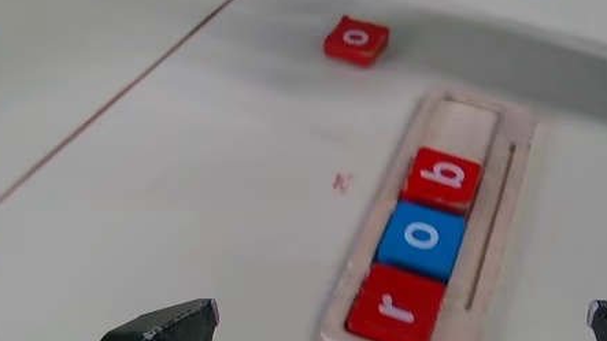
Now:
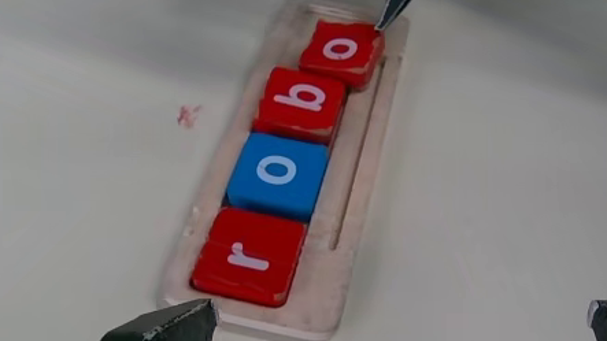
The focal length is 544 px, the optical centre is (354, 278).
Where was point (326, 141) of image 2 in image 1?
[464, 214]
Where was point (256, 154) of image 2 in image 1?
[404, 220]
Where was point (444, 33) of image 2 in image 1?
[569, 125]
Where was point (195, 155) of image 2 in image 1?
[349, 216]
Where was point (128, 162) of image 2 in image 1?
[293, 218]
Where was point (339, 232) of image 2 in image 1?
[473, 294]
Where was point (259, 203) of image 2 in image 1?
[406, 263]
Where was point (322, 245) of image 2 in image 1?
[458, 305]
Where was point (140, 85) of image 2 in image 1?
[304, 154]
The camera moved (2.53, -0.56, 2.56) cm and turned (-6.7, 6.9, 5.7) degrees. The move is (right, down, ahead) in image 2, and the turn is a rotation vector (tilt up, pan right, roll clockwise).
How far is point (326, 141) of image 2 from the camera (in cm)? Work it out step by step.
Same point in image 1: (464, 214)
Lens distortion: small
Without the rotation = (464, 214) rotated by (6.7, -6.9, -5.7) degrees = (389, 142)
Disparity in x = 389 - 326 = 63 px
Pixels from centre = 389 - 354 = 35 px
Depth = (focal length * move right - pixels from centre * move ahead) / disparity = (544 * 2.53 - 35 * 2.56) / 63 = (1376.32 - 89.6) / 63 = 1286.72 / 63 = 20.4 cm
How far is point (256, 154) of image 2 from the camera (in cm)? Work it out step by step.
Same point in image 1: (404, 220)
Lens distortion: small
Without the rotation = (404, 220) rotated by (6.7, -6.9, -5.7) degrees = (329, 153)
Disparity in x = 329 - 256 = 73 px
Pixels from centre = 329 - 354 = -25 px
Depth = (focal length * move right - pixels from centre * move ahead) / disparity = (544 * 2.53 - (-25) * 2.56) / 73 = (1376.32 - (-64)) / 73 = 1440.32 / 73 = 19.7 cm
